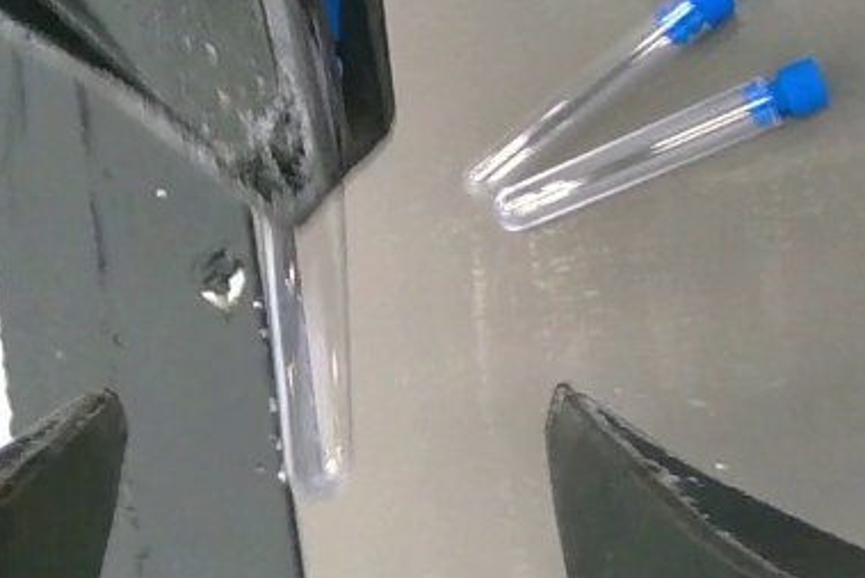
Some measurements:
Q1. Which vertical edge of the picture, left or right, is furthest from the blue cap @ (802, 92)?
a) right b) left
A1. b

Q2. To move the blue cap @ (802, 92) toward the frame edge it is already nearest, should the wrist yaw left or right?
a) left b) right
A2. a

